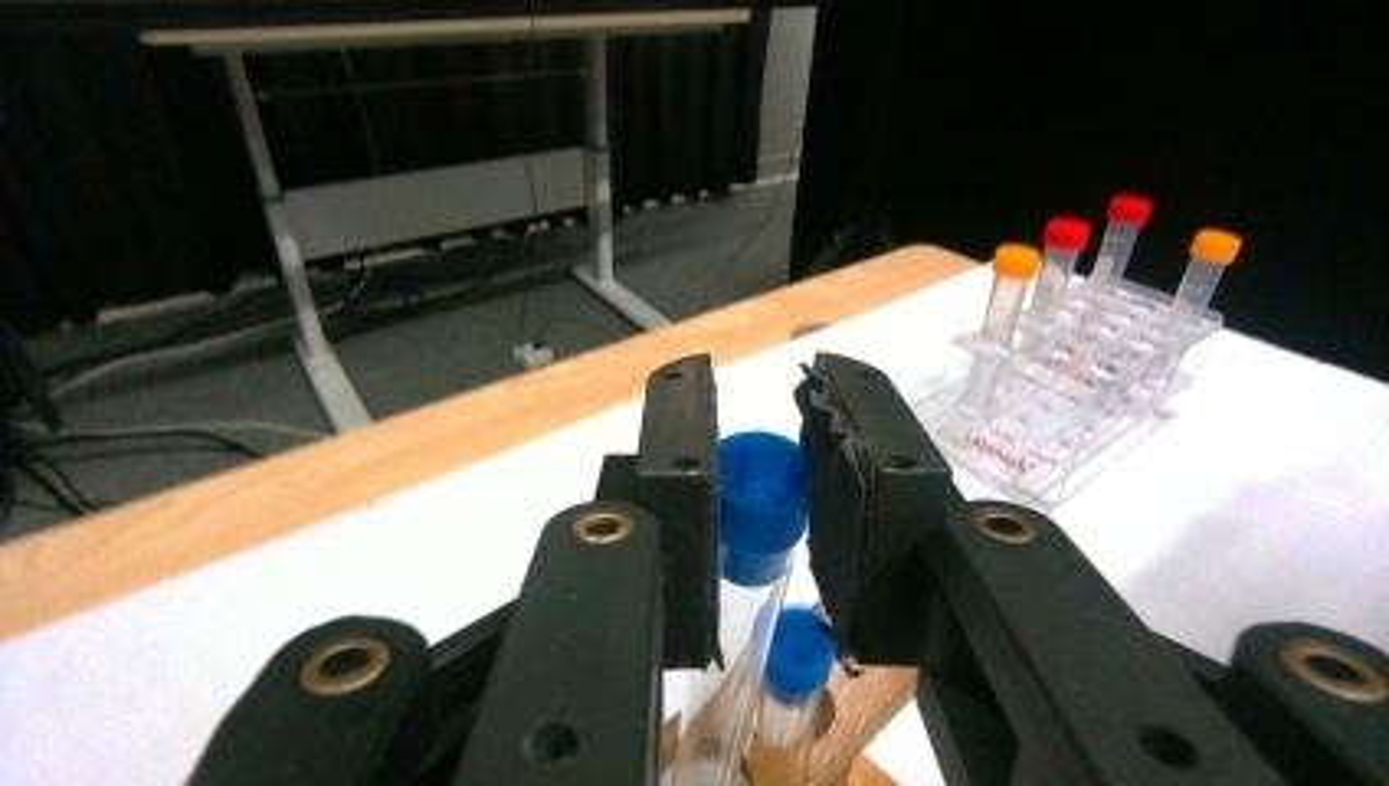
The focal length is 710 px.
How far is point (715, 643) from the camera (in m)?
0.084
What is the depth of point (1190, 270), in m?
0.393
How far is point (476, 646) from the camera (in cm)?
6.7
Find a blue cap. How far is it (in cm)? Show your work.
Pixel: (764, 469)
Endpoints: (764, 433), (764, 584)
Span in the image = 584 - 433 = 151 px
Real span ~ 2.1 cm
Distance = focal length * real span / span in the image = 710 * 2.1 / 151 = 9.9 cm
